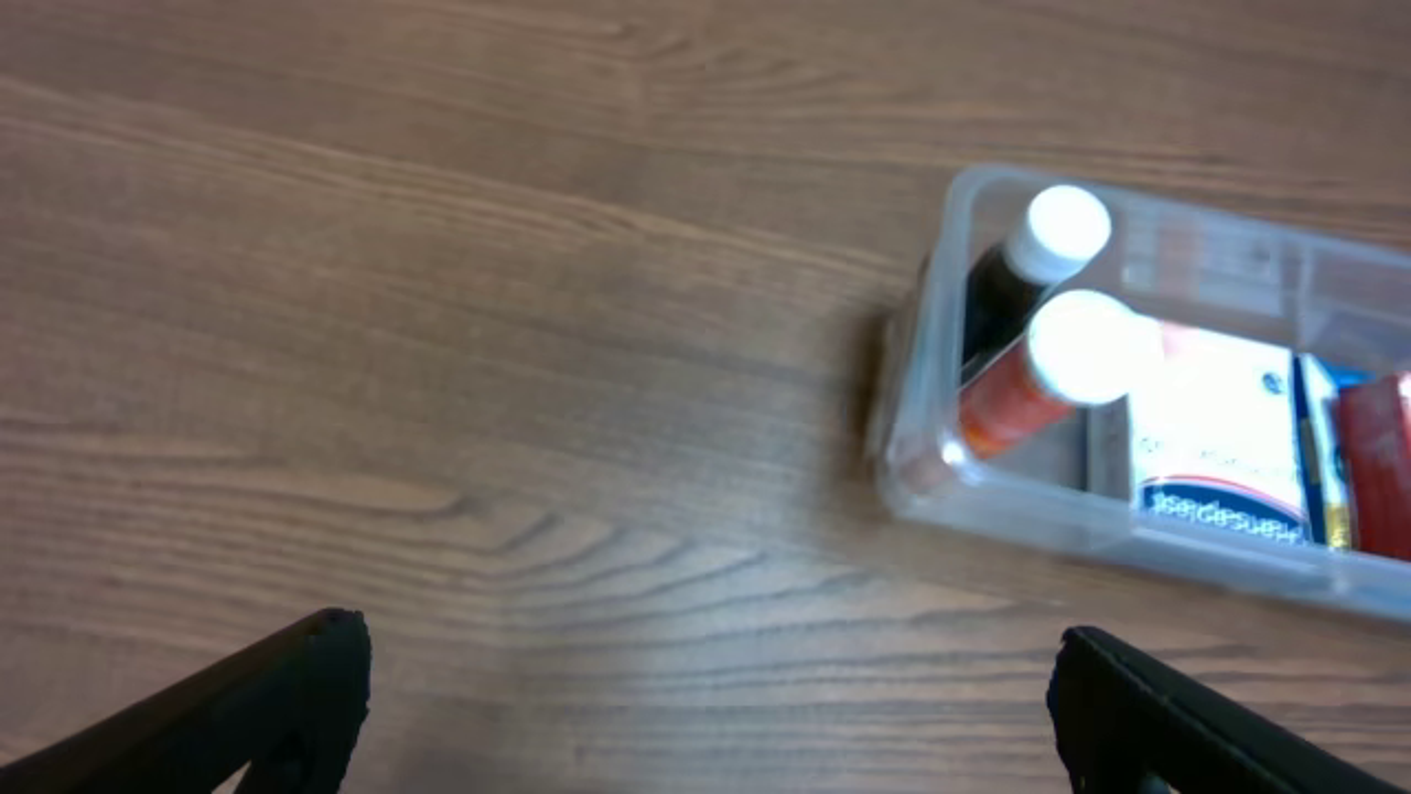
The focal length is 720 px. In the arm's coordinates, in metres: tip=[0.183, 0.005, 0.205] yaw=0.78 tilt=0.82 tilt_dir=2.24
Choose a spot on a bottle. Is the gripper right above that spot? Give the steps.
Bottle: at (1085, 353)
Going straight down, the gripper lands at: (642, 660)
Gap right in the picture ≈ 0.118 m
Gap up in the picture ≈ 0.083 m
Picture right, in the arm's axes = (cos(yaw), sin(yaw)) = (cos(0.78), sin(0.78)) = (0.711, 0.703)
Picture up, in the arm's axes = (-sin(yaw), cos(yaw)) = (-0.703, 0.711)
Move = gap right × picture right + gap up × picture up = 0.118 × (0.711, 0.703) + 0.083 × (-0.703, 0.711) = (0.026, 0.142) m
New position = tip + move = (0.183, 0.005) + (0.026, 0.142) = (0.209, 0.147) m
Distance to move = √(0.026² + 0.142²) = 0.144 m
Lined up (within 0.02 m)? 0.144 ≥ 0.02, so no
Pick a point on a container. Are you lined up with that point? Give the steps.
Container: at (1218, 272)
Going straight down, the gripper lands at: (642, 660)
Gap right in the picture ≈ 0.235 m
Gap up in the picture ≈ 0.155 m
Picture right, in the arm's axes = (cos(yaw), sin(yaw)) = (cos(0.78), sin(0.78)) = (0.711, 0.703)
Picture up, in the arm's axes = (-sin(yaw), cos(yaw)) = (-0.703, 0.711)
Move = gap right × picture right + gap up × picture up = 0.235 × (0.711, 0.703) + 0.155 × (-0.703, 0.711) = (0.058, 0.275) m
New position = tip + move = (0.183, 0.005) + (0.058, 0.275) = (0.241, 0.280) m
Distance to move = √(0.058² + 0.275²) = 0.281 m
Lined up (within 0.02 m)? 0.281 ≥ 0.02, so no
